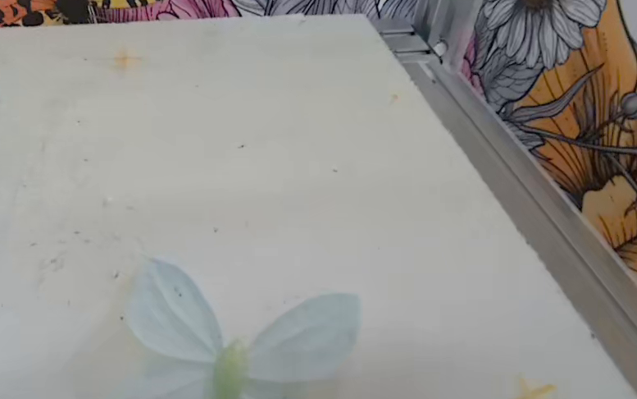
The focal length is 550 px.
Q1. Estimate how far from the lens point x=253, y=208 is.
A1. approx. 292 millimeters

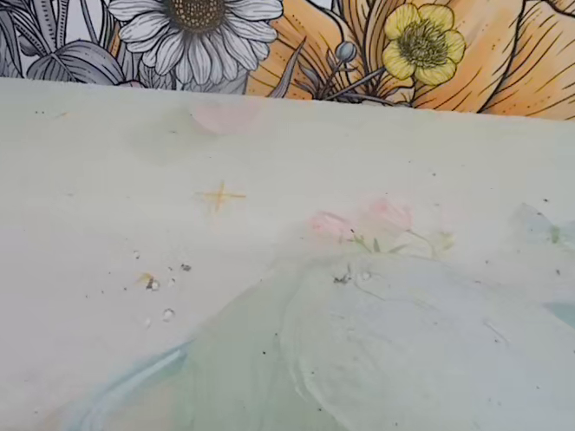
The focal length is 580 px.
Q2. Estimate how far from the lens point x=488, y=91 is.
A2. approx. 452 millimeters

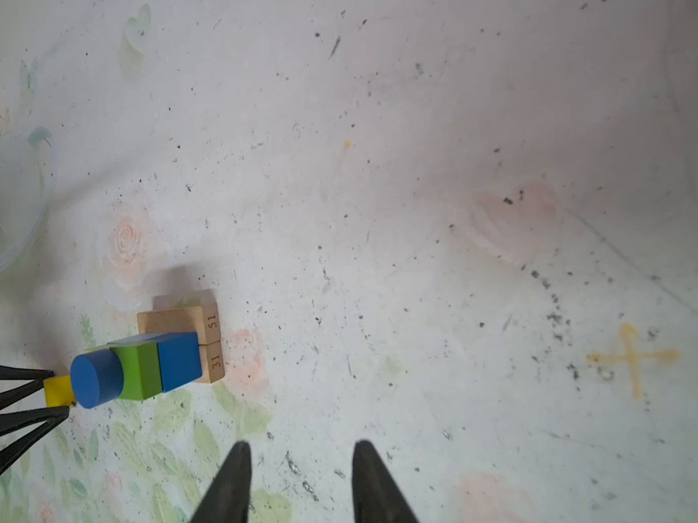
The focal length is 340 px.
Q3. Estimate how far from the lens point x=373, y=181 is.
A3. approx. 184 millimeters

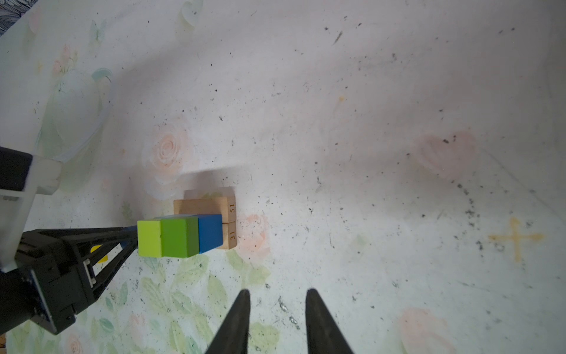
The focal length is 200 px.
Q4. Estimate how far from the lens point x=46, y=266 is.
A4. approx. 162 millimeters

